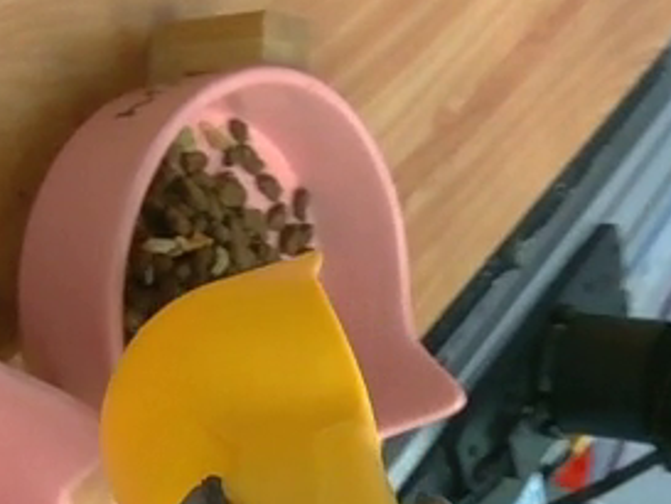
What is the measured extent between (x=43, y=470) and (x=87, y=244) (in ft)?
0.18

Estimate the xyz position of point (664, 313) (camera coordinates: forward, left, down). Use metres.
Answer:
(0.706, -0.218, 0.042)

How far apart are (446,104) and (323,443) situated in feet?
1.08

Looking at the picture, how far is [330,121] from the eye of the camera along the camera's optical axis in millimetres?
320

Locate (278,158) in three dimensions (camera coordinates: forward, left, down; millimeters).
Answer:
(335, 18, -28)

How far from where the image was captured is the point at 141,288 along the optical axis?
28.4cm

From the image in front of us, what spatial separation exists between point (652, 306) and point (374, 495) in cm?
59.2

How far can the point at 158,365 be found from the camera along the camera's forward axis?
7.00 inches

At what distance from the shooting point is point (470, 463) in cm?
48.8

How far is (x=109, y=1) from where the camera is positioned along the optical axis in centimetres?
31.5

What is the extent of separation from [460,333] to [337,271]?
154mm

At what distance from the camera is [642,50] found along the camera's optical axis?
64.4 centimetres

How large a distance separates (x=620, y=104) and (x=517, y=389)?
0.659ft

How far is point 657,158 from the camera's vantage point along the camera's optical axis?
0.68 metres

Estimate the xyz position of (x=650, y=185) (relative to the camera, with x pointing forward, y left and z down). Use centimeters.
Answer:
(67.1, -19.5, -4.0)

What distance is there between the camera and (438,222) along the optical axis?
1.537 ft

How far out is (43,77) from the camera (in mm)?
296

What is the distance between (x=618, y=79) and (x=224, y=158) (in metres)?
0.37
